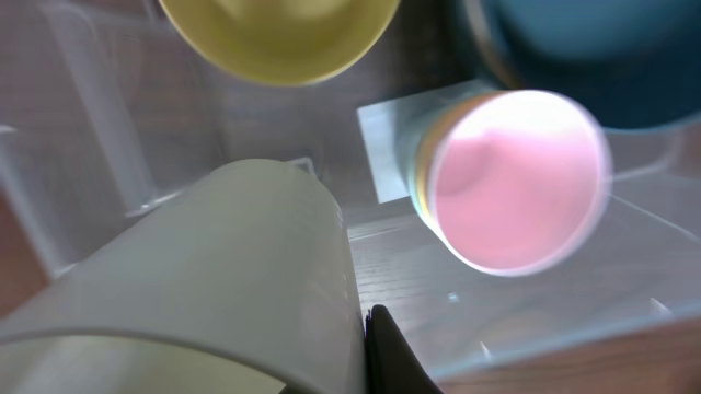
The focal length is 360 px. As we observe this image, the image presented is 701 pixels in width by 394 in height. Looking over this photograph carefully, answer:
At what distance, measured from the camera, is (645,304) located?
1.047ft

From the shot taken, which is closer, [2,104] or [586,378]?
[2,104]

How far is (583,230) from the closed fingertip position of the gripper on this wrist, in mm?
117

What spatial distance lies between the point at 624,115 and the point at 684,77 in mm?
40

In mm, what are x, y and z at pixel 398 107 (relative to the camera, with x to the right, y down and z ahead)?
(31, -63, 250)

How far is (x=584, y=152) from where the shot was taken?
0.148m

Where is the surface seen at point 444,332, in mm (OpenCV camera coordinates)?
(79, 117, 308)

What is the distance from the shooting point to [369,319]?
86 millimetres

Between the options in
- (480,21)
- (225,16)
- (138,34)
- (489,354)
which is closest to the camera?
(480,21)

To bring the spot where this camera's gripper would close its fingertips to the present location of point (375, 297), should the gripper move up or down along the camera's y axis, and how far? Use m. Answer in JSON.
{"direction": "down", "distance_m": 0.048}

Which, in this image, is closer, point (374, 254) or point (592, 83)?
point (592, 83)

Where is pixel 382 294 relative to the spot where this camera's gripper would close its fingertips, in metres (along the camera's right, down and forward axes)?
(0.025, 0.046, 0.197)

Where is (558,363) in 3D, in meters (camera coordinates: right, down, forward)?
(0.191, 0.155, 0.329)

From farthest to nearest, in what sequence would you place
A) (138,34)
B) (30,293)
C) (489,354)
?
(489,354), (30,293), (138,34)

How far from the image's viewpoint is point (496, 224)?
0.189m

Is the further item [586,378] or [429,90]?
[586,378]

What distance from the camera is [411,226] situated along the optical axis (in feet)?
0.912

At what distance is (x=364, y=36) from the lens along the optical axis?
184mm

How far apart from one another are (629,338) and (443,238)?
304 millimetres

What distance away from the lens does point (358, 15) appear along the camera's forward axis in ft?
0.645

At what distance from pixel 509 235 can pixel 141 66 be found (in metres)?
0.248

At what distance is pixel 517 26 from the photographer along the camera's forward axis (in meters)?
0.213

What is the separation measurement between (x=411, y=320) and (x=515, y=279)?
9.4 centimetres

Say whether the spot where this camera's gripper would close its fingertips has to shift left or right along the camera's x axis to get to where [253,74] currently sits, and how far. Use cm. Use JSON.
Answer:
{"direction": "left", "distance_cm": 5.1}

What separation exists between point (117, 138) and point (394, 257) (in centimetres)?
21.8

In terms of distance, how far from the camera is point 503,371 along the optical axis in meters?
0.326

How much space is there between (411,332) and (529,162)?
18.4cm
